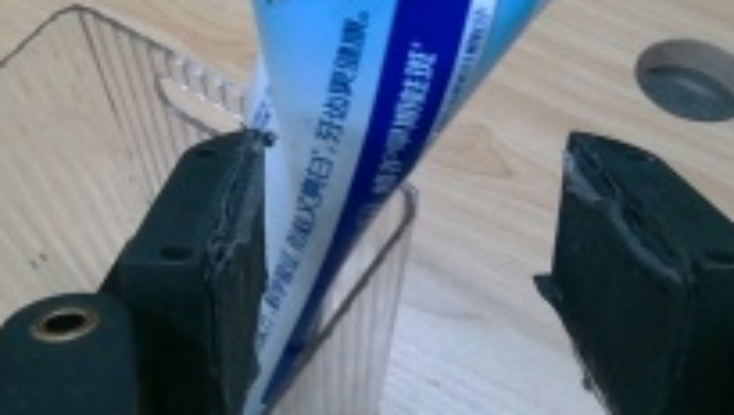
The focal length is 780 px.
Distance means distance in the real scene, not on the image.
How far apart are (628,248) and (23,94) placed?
16.4 cm

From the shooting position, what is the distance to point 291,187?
0.12 metres

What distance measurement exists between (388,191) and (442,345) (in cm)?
15.5

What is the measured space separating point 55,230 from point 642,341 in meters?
0.19

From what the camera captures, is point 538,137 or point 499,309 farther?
point 538,137

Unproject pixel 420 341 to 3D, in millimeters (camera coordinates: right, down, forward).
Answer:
(18, 46, 270)

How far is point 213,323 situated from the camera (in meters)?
0.07

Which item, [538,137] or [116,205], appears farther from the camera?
[538,137]

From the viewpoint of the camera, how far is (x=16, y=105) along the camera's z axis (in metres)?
0.19

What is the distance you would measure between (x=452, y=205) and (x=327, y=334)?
6.28 inches

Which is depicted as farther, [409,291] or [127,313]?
[409,291]

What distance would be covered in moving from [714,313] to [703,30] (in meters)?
0.32

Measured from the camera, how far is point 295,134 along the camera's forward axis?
0.381 feet

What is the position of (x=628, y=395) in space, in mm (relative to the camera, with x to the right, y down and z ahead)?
(28, 20, 85)

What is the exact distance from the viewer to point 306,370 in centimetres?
14.7

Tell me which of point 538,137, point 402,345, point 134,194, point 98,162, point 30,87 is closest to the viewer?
point 30,87

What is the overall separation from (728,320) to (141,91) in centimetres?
16.7

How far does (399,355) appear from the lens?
0.27 metres

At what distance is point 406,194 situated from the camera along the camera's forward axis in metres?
0.16

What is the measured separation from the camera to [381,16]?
109 mm

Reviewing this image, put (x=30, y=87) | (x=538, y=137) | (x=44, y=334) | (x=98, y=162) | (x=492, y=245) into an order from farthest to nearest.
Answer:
1. (x=538, y=137)
2. (x=492, y=245)
3. (x=98, y=162)
4. (x=30, y=87)
5. (x=44, y=334)

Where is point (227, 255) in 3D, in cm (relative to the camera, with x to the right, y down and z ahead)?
(-1.4, 0.5, 7.9)

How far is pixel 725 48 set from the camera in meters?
0.34
